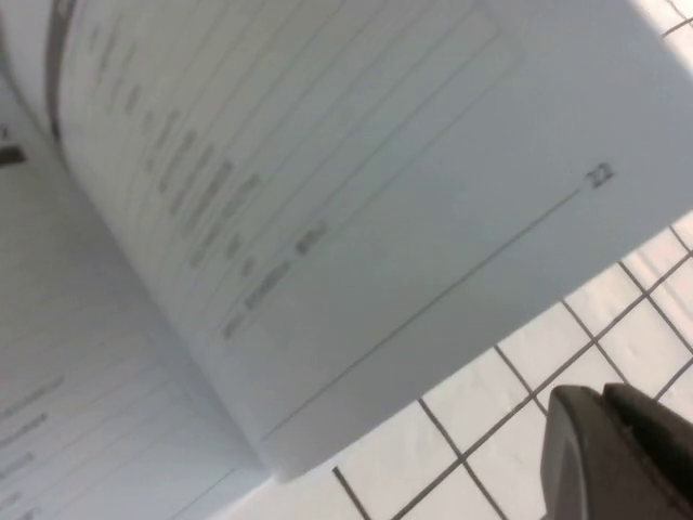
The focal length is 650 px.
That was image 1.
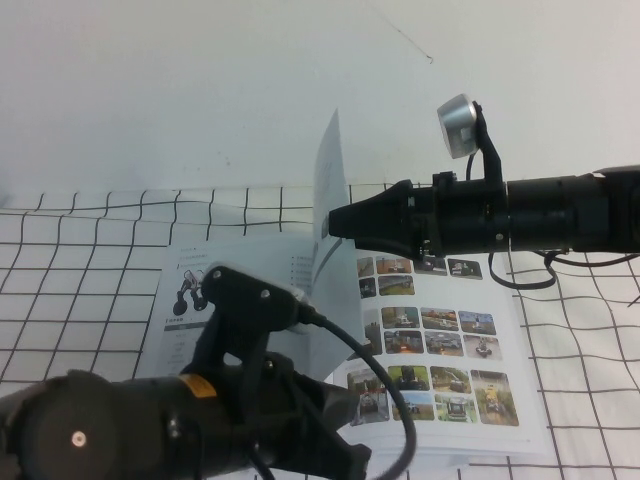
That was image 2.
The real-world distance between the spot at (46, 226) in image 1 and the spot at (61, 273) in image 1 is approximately 2.0 cm.
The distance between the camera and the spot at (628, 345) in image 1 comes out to 36.3 cm.
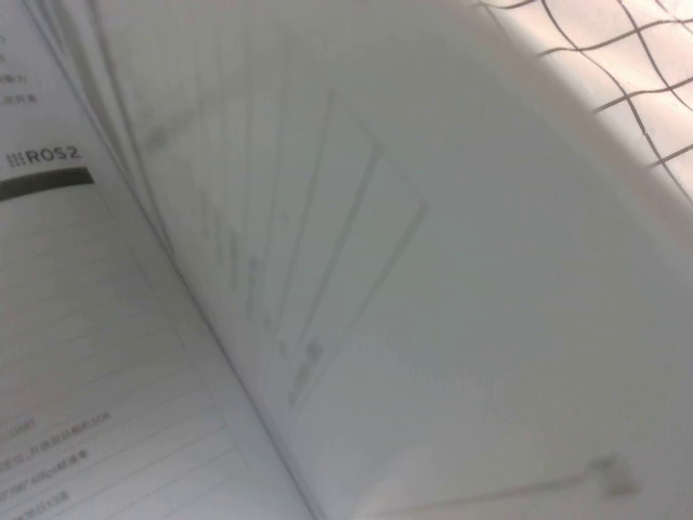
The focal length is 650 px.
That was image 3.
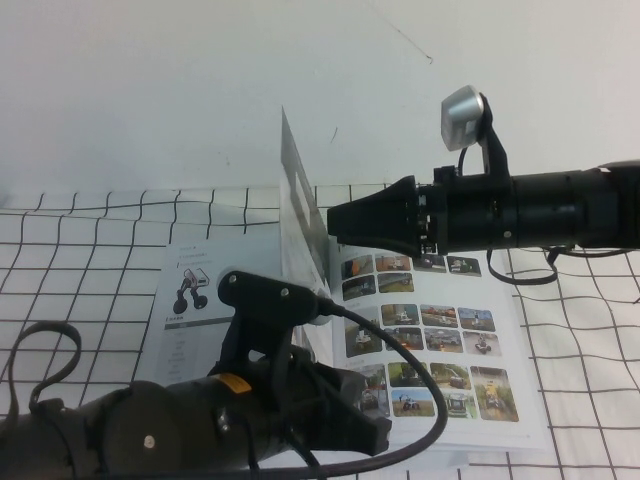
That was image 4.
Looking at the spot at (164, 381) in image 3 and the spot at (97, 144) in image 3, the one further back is the spot at (97, 144) in image 3.
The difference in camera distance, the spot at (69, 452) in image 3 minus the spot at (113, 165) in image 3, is -5.3 cm.
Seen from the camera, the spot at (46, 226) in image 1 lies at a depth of 25.5 cm.
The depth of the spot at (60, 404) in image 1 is 23.9 cm.
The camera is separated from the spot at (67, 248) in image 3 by 23.4 cm.
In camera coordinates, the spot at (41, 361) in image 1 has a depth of 24.0 cm.
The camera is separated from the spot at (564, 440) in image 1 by 10.3 cm.
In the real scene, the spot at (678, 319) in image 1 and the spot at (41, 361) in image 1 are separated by 33.6 cm, point to point.
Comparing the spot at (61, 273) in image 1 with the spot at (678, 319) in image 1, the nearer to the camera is the spot at (61, 273) in image 1.
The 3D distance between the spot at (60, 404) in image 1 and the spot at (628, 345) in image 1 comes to 28.8 cm.
